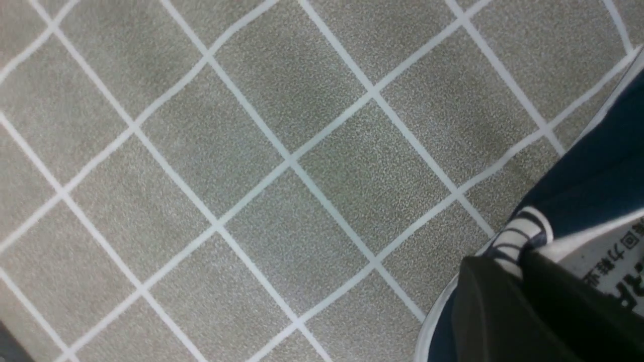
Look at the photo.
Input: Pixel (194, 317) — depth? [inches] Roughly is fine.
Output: around 7 inches
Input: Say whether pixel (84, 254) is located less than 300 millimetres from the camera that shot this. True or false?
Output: true
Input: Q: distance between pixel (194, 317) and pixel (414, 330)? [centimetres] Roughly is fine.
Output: around 8 centimetres
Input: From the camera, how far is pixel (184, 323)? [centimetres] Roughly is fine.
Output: around 18 centimetres
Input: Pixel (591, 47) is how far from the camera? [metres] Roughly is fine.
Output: around 0.16 metres
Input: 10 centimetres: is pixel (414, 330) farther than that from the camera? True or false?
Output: true
